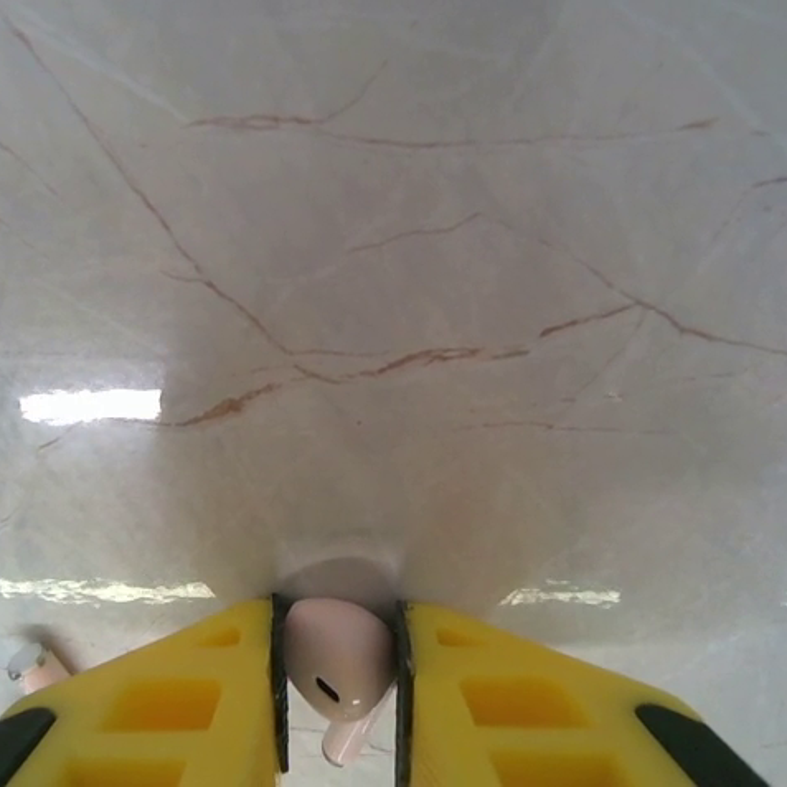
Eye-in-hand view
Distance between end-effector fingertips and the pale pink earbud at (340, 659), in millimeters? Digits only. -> 7
